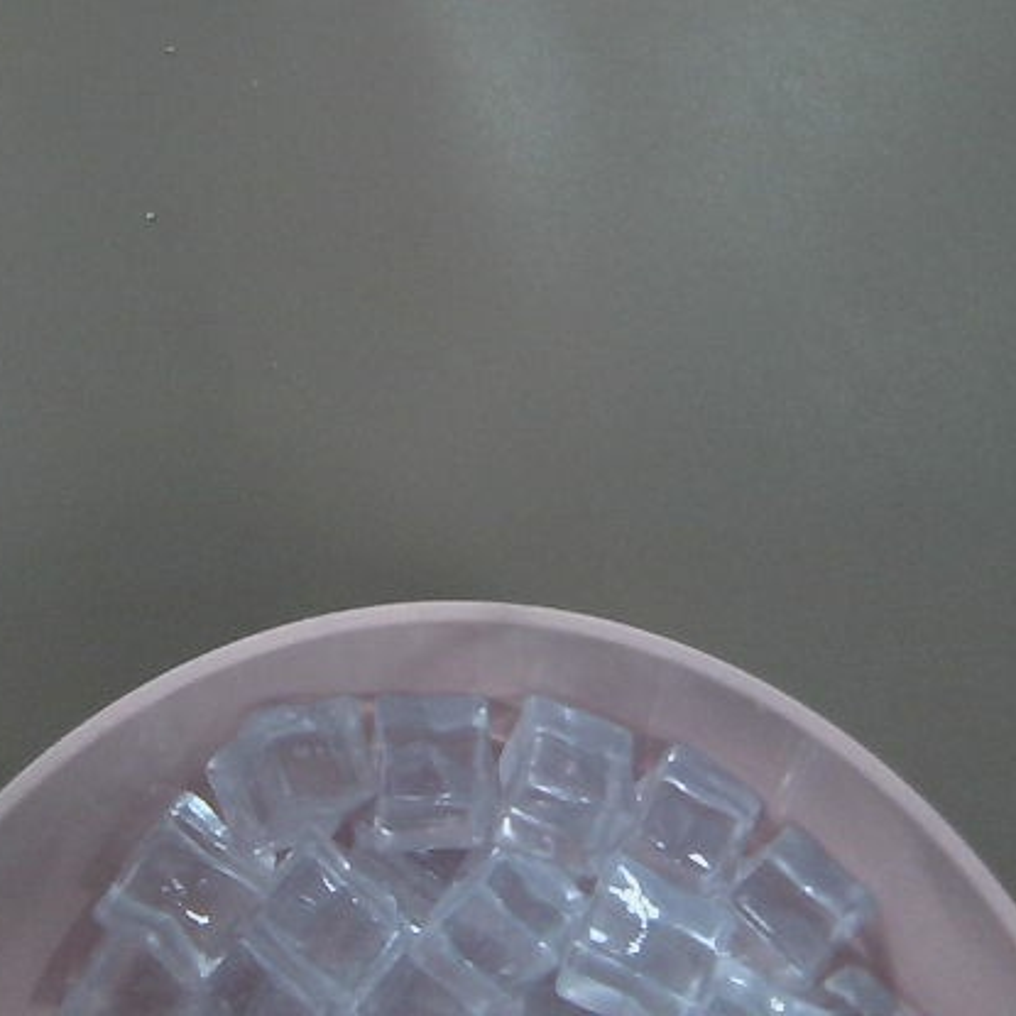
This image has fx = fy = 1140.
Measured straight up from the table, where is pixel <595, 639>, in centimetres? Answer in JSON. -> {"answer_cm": 10.2}
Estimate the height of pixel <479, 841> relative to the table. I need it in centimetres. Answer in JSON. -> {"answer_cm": 6.5}
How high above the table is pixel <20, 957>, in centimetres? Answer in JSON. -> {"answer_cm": 7.6}
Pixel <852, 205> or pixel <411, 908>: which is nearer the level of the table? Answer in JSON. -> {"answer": "pixel <852, 205>"}
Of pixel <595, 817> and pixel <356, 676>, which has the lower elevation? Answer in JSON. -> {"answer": "pixel <595, 817>"}
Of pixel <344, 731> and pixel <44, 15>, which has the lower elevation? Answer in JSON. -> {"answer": "pixel <44, 15>"}
